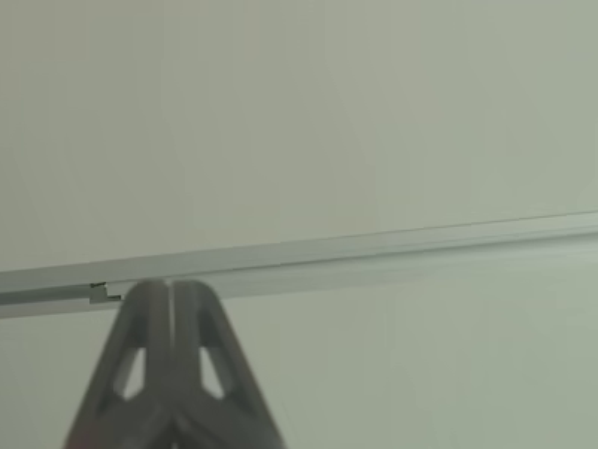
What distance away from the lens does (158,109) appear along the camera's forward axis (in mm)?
681

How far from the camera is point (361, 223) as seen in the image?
31.51 inches

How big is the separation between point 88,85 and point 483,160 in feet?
1.35

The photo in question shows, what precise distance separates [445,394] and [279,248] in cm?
32.3

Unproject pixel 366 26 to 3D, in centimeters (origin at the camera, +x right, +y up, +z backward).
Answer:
(5.9, 18.3, -69.8)

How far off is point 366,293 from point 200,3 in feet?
1.25

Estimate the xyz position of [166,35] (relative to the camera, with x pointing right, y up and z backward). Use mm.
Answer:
(-119, 170, -650)

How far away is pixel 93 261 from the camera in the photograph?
74.0 centimetres

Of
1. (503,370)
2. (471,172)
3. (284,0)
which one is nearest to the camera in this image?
(284,0)

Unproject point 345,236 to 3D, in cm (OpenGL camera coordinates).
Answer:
(4.7, -1.2, -80.4)

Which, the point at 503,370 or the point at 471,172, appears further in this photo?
the point at 503,370

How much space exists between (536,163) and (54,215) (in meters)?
0.51

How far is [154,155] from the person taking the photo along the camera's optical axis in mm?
702

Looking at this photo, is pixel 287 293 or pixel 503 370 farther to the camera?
pixel 503 370

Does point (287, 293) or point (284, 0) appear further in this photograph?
point (287, 293)

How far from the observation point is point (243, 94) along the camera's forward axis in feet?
2.29

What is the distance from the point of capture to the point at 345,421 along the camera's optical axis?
3.083ft

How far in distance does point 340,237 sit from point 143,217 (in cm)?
21.4

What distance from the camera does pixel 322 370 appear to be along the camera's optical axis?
2.938ft

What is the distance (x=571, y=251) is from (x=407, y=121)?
0.27 m

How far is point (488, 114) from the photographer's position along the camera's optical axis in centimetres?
77.6

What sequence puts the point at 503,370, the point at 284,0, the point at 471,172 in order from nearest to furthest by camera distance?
1. the point at 284,0
2. the point at 471,172
3. the point at 503,370

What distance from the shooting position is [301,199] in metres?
0.77
